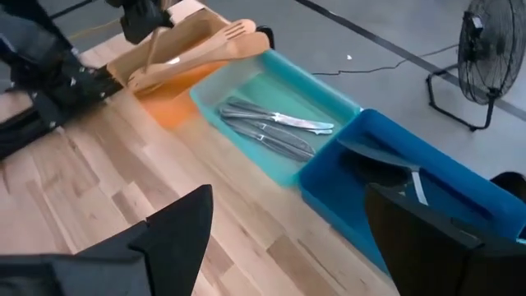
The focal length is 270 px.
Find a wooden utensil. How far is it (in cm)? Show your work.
Position in the image: (228, 45)
Endpoints: (135, 71), (262, 33)
Apparent size = √((262 − 135)² + (71 − 33)²) = 133 px
Physical size ≈ 28.2 cm
Depth = focal length × physical size ÷ apparent size = 270 × 28.2 ÷ 133 = 57.2 cm
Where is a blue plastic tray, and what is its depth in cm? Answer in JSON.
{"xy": [264, 79], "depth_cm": 57.7}
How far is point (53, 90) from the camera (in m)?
0.506
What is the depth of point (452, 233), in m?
0.065
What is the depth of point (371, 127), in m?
0.461
